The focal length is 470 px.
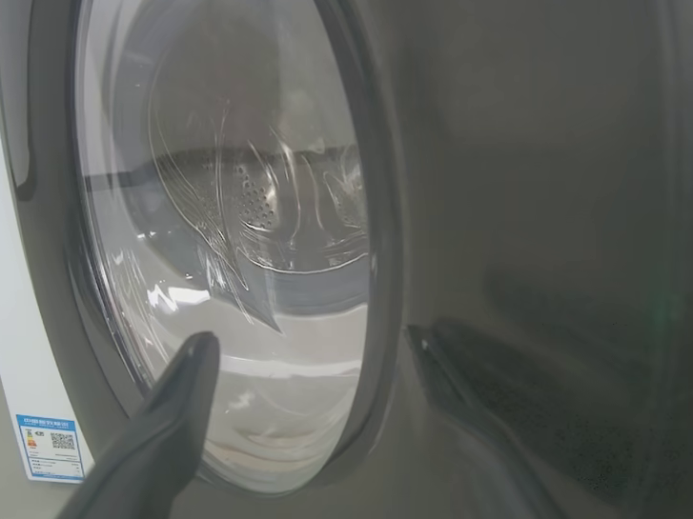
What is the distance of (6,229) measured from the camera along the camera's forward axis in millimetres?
412

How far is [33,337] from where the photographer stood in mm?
462

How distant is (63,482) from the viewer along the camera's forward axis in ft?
1.837

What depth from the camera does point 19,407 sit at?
19.66 inches

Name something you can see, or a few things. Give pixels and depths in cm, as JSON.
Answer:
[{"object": "blue label", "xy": [50, 444], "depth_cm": 52.7}]

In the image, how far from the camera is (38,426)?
0.514m
